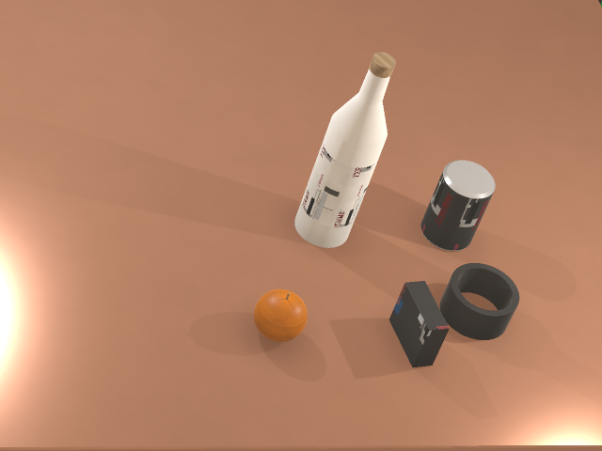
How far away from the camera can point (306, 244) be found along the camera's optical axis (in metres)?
2.503

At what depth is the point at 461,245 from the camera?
100.85 inches

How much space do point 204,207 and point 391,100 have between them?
41.1 centimetres

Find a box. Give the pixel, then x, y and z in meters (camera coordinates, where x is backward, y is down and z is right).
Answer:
[419,323], at (-2.366, 0.125, 0.150)

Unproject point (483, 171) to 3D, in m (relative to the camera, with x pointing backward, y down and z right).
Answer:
(-2.534, -0.073, 0.249)

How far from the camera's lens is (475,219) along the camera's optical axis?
2530 millimetres

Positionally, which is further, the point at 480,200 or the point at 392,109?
the point at 392,109

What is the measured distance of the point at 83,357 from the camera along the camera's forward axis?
226.0 cm

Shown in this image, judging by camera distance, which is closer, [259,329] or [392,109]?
[259,329]

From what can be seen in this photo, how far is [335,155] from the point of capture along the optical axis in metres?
2.405

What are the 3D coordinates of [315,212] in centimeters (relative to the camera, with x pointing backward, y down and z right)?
(-247.4, -1.7, 1.9)

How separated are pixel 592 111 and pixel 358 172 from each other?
0.608 m

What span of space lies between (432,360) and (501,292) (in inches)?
6.50

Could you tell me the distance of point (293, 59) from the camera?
109.53 inches

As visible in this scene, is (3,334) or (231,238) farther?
(231,238)

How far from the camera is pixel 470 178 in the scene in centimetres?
251.6

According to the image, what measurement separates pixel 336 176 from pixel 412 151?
30.4 cm

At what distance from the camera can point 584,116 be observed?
2868mm
